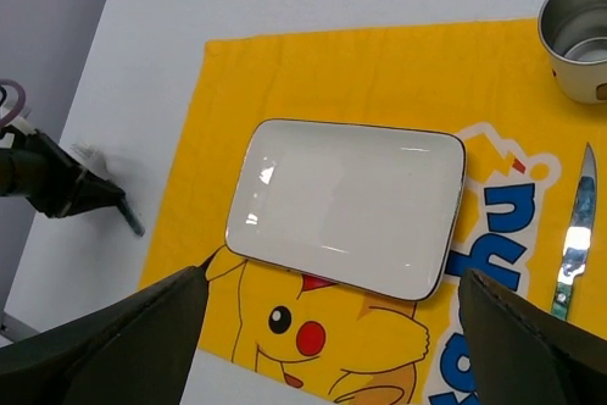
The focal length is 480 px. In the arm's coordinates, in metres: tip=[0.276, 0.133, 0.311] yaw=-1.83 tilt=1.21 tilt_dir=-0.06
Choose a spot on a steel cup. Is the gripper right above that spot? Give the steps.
Steel cup: at (597, 18)
Where the gripper would land: (508, 328)
Offset right in the image ~ 0.098 m
Offset up in the image ~ 0.239 m
Image right, in the arm's axes = (cos(yaw), sin(yaw)) = (cos(-1.83), sin(-1.83)) = (-0.256, -0.967)
Image up, in the arm's axes = (-sin(yaw), cos(yaw)) = (0.967, -0.256)
Move = offset right * image right + offset up * image up = 0.098 * (-0.256, -0.967) + 0.239 * (0.967, -0.256) = (0.206, -0.156) m
Goal = tip + move = (0.276, 0.133) + (0.206, -0.156) = (0.482, -0.023) m
Distance to move = sqrt(0.206**2 + (-0.156)**2) = 0.258 m
Lined up (within 0.02 m)? 0.258 >= 0.02, so no
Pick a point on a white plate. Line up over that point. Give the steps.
White plate: at (345, 204)
Where the gripper would land: (508, 328)
Offset right in the image ~ -0.143 m
Offset up in the image ~ 0.122 m
Image right, in the arm's axes = (cos(yaw), sin(yaw)) = (cos(-1.83), sin(-1.83)) = (-0.256, -0.967)
Image up, in the arm's axes = (-sin(yaw), cos(yaw)) = (0.967, -0.256)
Move = offset right * image right + offset up * image up = -0.143 * (-0.256, -0.967) + 0.122 * (0.967, -0.256) = (0.155, 0.107) m
Goal = tip + move = (0.276, 0.133) + (0.155, 0.107) = (0.431, 0.240) m
Distance to move = sqrt(0.155**2 + 0.107**2) = 0.188 m
Lined up before the move (within 0.02 m)? 0.188 >= 0.02, so no
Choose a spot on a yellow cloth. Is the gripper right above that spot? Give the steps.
Yellow cloth: at (475, 79)
Where the gripper would land: (508, 328)
Offset right in the image ~ -0.010 m
Offset up in the image ~ 0.233 m
Image right, in the arm's axes = (cos(yaw), sin(yaw)) = (cos(-1.83), sin(-1.83)) = (-0.256, -0.967)
Image up, in the arm's axes = (-sin(yaw), cos(yaw)) = (0.967, -0.256)
Move = offset right * image right + offset up * image up = -0.010 * (-0.256, -0.967) + 0.233 * (0.967, -0.256) = (0.228, -0.050) m
Goal = tip + move = (0.276, 0.133) + (0.228, -0.050) = (0.504, 0.083) m
Distance to move = sqrt(0.228**2 + (-0.050)**2) = 0.233 m
Lined up (within 0.02 m)? 0.233 >= 0.02, so no
